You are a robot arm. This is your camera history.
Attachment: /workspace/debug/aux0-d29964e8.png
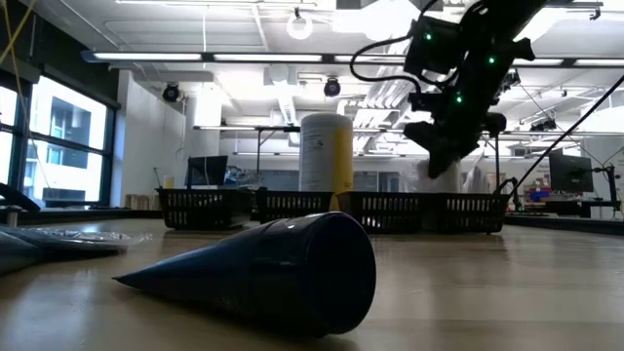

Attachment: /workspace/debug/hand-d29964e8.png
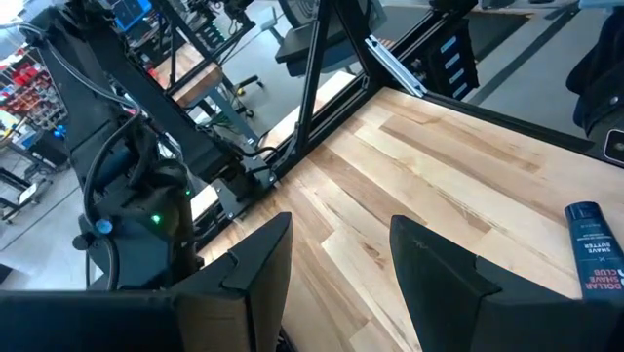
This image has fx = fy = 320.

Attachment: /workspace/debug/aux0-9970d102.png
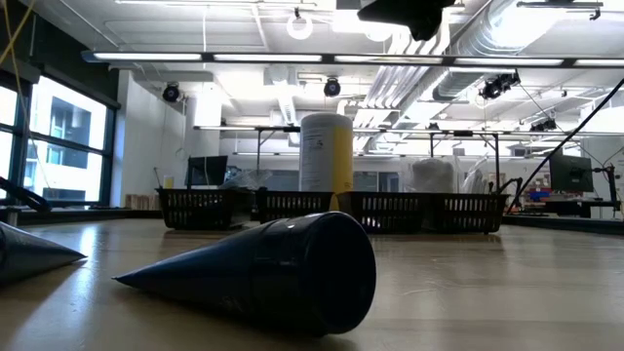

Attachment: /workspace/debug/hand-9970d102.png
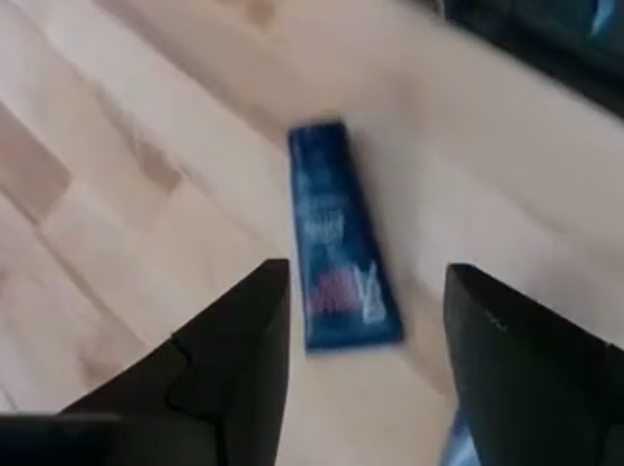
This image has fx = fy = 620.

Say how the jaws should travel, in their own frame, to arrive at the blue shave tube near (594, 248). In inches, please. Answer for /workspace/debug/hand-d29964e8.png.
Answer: 10.1 in right / 4.3 in down / 6.4 in forward
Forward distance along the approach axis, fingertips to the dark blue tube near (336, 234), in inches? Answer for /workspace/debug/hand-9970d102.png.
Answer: ~6.0 in
